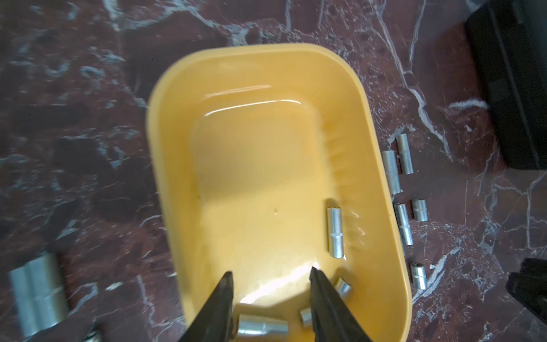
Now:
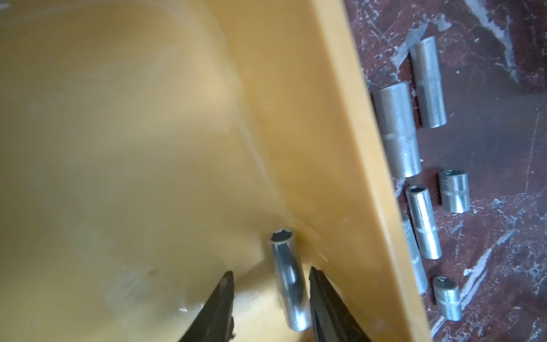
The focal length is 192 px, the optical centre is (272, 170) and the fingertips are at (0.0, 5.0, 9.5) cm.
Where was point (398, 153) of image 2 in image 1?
[389, 181]
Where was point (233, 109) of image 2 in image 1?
[321, 148]
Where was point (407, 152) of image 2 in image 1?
[393, 181]
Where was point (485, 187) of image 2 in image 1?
[439, 215]
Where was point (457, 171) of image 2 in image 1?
[421, 199]
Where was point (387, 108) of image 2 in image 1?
[385, 160]
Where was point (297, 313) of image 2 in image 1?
[337, 247]
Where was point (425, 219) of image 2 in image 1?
[403, 220]
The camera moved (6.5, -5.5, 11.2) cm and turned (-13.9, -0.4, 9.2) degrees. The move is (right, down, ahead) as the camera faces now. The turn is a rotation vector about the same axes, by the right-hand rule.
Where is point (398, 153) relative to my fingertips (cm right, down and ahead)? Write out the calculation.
In image 1: (389, 181)
Lens distortion: small
Without the rotation = (389, 181) rotated by (13.9, 0.4, -9.2) degrees = (391, 114)
Shift in y = 114 − 153 = -39 px
Pixels from centre = 114 − 170 = -56 px
Depth = (focal length × move down − pixels from centre × move ahead) / shift = (192 × (-5.5) − (-56) × 11.2) / (-39) = (-1056 − (-627.2)) / (-39) = -428.8 / (-39) = 11.0 cm
Right of the camera = (x − centre x) × depth / focal length = (398 − 272) × 11.0 / 192 = 7.2 cm
Down from the camera = (y − centre y) × depth / focal length = (153 − 170) × 11.0 / 192 = -1.0 cm
Offset = (right, down, depth) − fingertips = (7.2, -1.0, 11.0) − (0.0, 5.0, 9.5) = (7.2, -6.0, 1.5) cm
Would the fingertips close on that exact spot? no
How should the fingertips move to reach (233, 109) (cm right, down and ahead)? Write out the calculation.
In image 1: (321, 148)
Lens distortion: small
Without the rotation = (321, 148) rotated by (13.9, 0.4, -9.2) degrees = (317, 90)
Shift in x = 317 − 233 = 84 px
Pixels from centre = 317 − 272 = 45 px
Depth = (focal length × move right − pixels from centre × move ahead) / shift = (192 × 6.5 − 45 × 11.2) / 84 = (1248 − 504) / 84 = 744 / 84 = 8.9 cm
Right of the camera ≈ -1.8 cm
Down from the camera ≈ -2.6 cm
Offset = (right, down, depth) − fingertips = (-1.8, -2.6, 8.9) − (0.0, 5.0, 9.5) = (-1.8, -7.6, -0.6) cm
Would the fingertips close on that exact spot? no
